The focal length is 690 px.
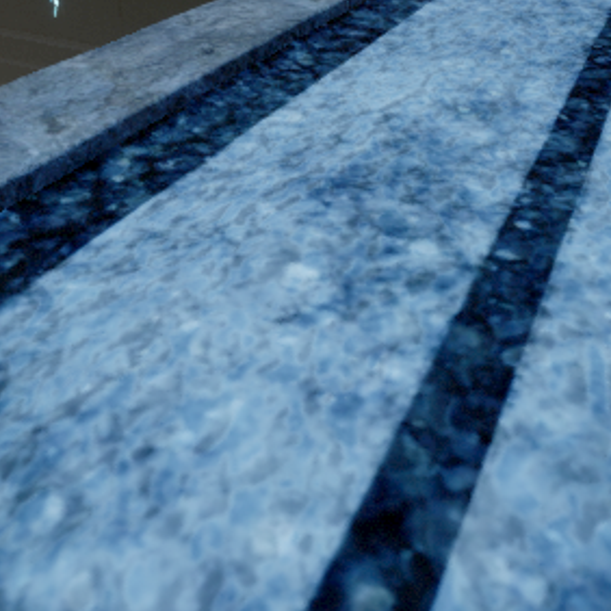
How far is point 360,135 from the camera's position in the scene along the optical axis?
3.50 feet

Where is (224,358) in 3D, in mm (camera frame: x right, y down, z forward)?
(-77, 47, 648)

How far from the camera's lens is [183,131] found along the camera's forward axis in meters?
1.11

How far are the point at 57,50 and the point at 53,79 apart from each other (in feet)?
75.1

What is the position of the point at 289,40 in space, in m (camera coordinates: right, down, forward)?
(-0.04, -0.58, 1.46)

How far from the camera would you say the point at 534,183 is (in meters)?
0.95

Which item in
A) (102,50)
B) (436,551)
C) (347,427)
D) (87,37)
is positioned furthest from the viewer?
(87,37)

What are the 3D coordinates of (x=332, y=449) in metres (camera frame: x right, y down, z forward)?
(0.02, 0.11, 0.57)

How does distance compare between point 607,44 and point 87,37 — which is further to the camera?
point 87,37

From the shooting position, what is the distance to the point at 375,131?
1074mm

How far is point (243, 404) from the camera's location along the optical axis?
0.60 metres

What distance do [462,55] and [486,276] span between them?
2.58 ft

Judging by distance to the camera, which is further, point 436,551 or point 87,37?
point 87,37

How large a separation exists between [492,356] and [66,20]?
23.3m

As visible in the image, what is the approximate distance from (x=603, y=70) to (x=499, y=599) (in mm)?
1153

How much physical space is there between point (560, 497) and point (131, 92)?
91cm

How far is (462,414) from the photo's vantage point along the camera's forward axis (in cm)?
60

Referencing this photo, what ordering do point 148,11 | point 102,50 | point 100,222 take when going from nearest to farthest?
point 100,222
point 102,50
point 148,11

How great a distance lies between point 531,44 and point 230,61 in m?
0.65

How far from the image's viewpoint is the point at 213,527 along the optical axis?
0.51 meters

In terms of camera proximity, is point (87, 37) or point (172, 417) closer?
point (172, 417)

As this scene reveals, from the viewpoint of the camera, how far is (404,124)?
1.10 metres

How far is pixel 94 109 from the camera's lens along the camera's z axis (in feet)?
3.47
